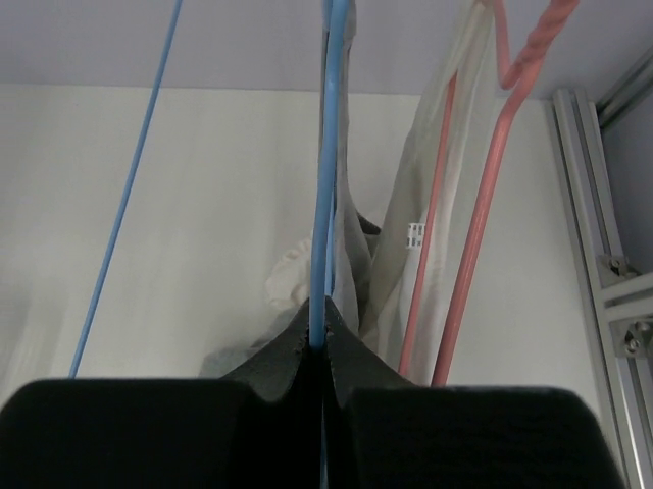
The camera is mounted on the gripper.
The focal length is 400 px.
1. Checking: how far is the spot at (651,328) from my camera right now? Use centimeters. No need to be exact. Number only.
43
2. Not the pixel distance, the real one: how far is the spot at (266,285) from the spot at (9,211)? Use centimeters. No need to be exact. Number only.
40
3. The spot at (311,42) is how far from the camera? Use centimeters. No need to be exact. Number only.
52
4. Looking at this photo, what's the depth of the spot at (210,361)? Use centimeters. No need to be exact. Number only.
45
